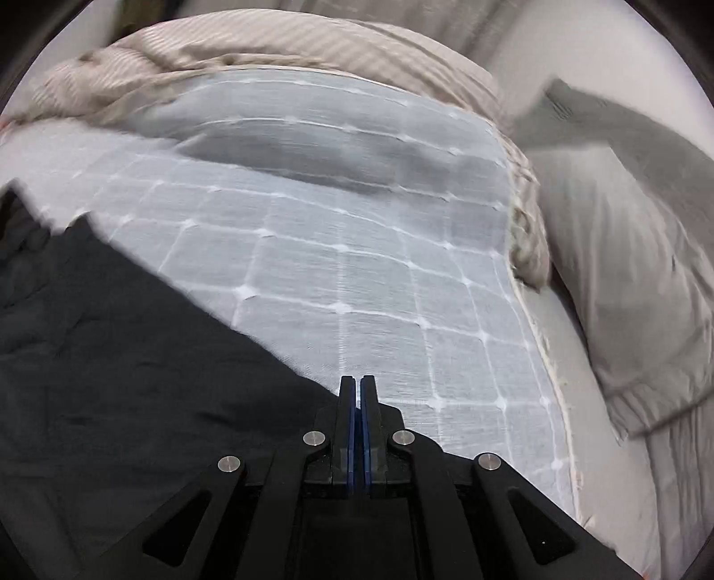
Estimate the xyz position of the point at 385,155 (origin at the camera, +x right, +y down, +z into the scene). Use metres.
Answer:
(0.035, -0.201, 0.310)

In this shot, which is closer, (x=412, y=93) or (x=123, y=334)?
(x=123, y=334)

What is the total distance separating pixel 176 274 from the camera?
0.173 m

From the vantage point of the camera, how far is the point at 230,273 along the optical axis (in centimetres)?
19.2

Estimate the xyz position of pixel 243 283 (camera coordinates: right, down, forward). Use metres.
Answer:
(-0.085, -0.022, 0.191)

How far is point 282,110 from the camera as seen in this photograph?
0.869 ft

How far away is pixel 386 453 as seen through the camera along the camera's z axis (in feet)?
0.248

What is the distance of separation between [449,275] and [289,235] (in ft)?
0.576

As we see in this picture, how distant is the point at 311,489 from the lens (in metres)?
0.063

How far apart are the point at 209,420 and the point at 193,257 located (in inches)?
5.11

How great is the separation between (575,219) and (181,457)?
61.9 cm

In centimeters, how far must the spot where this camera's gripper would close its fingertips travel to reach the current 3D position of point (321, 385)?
4.6

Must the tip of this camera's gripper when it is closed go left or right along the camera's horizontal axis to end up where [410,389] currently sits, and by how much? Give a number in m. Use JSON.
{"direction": "right", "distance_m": 0.036}

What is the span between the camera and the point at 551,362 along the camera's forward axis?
0.920ft

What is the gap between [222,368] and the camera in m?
0.147

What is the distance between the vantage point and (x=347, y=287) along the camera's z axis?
0.226 m

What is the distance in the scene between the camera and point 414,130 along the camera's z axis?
0.304 meters

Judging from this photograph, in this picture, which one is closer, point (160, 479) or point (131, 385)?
point (160, 479)

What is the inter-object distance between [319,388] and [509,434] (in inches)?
6.56

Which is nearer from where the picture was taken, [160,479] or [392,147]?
[160,479]

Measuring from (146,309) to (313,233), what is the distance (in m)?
0.164

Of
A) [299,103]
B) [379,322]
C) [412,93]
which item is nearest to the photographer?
[379,322]

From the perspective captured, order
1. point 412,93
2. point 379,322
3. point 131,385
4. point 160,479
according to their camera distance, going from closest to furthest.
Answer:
point 160,479 → point 131,385 → point 379,322 → point 412,93

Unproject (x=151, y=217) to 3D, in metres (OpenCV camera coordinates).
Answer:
(-0.197, -0.090, 0.195)

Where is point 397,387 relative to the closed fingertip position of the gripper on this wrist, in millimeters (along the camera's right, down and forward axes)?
(26, 15, 56)

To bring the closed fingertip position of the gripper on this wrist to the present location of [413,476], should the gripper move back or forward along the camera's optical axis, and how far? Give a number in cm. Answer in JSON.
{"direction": "back", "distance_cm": 6.5}

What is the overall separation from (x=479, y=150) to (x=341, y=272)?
0.293 m
